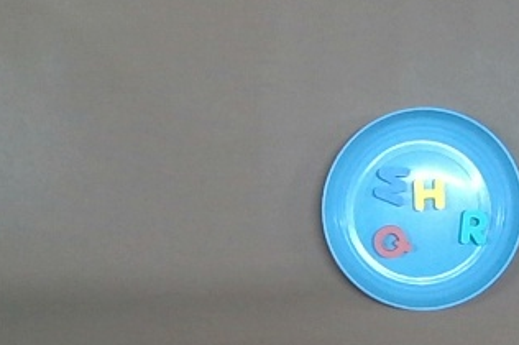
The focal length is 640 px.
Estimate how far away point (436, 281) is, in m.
0.638
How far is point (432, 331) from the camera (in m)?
0.653
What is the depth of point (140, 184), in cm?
64.8
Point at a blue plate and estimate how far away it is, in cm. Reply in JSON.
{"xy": [424, 189], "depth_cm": 63.5}
